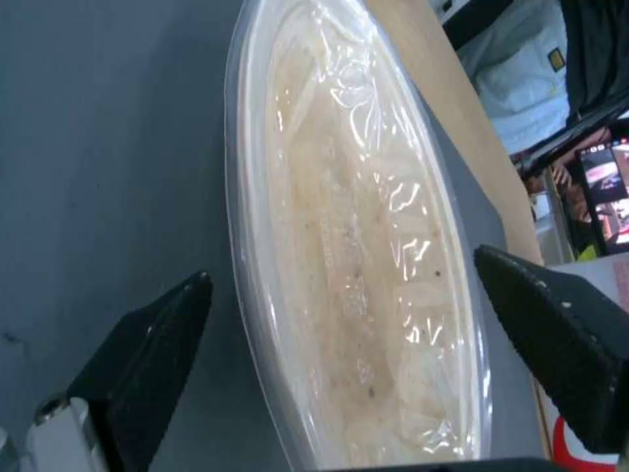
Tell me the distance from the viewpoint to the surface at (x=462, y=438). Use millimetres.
156 millimetres.
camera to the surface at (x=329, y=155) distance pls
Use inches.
7.2 inches.
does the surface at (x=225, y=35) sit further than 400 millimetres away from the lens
No.
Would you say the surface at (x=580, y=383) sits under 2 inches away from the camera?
No.
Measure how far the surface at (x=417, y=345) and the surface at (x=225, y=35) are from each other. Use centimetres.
17.9 centimetres.
